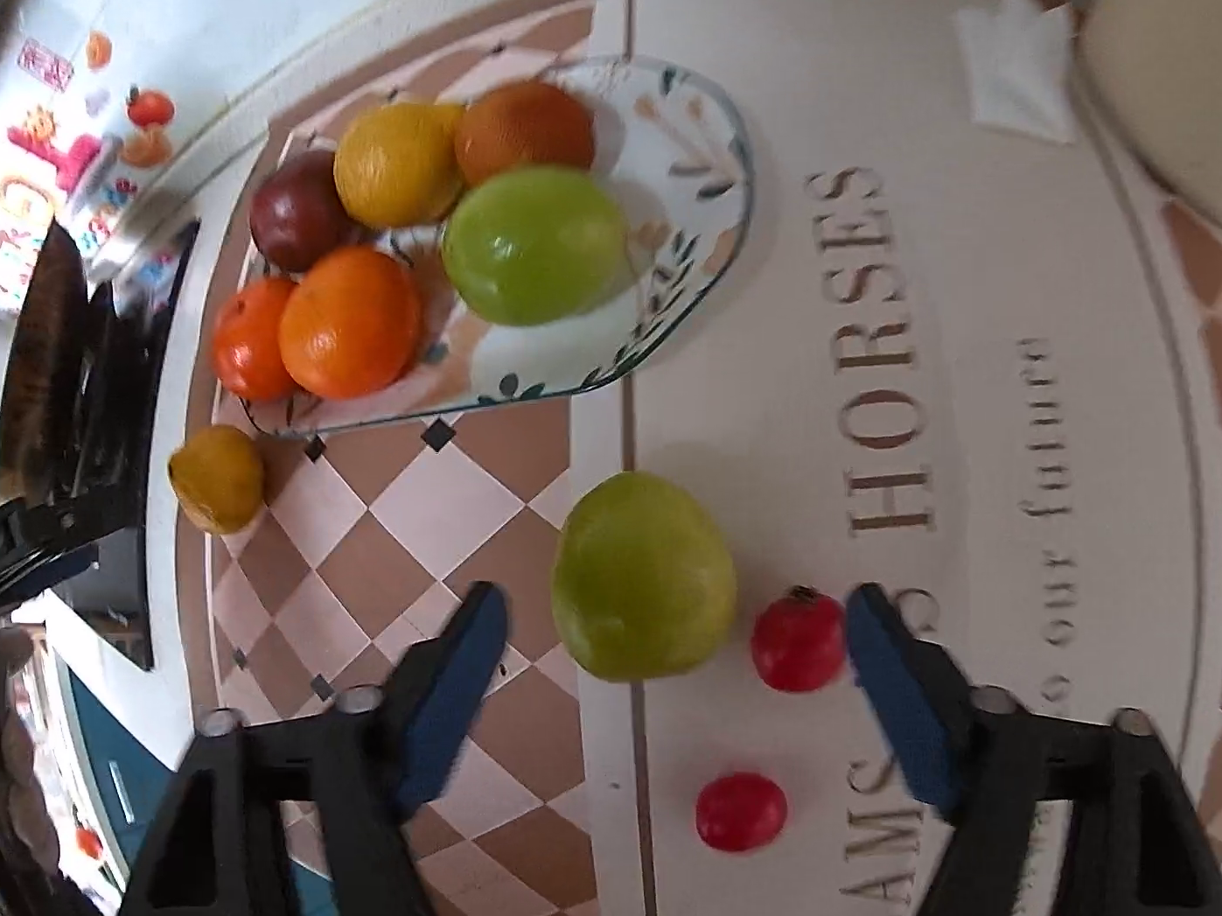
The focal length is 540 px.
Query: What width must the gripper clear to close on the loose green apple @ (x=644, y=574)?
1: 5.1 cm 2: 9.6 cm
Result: 1
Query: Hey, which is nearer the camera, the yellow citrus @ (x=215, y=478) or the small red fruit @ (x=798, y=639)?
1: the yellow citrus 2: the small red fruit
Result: 2
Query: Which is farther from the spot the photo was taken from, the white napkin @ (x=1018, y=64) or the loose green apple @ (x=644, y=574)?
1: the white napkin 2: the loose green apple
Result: 1
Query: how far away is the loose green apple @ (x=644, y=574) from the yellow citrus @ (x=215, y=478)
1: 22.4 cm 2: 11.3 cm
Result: 1
